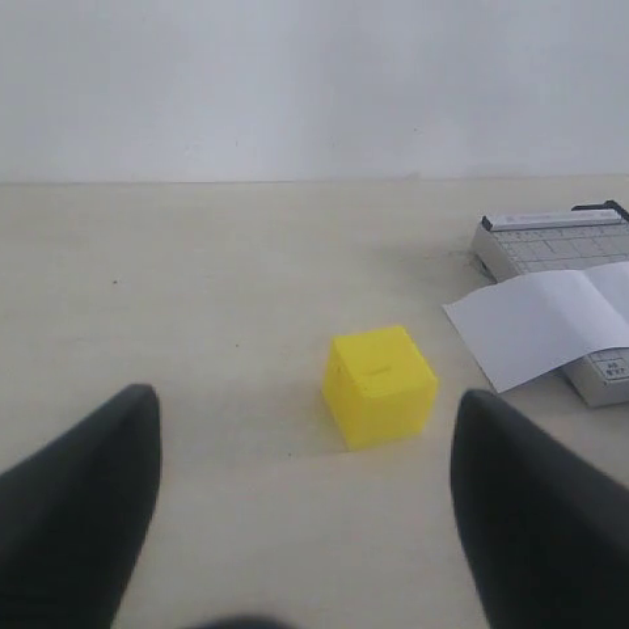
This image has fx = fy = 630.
**Compute the distance between the fingertips and the cube. [m]**
about 0.327m

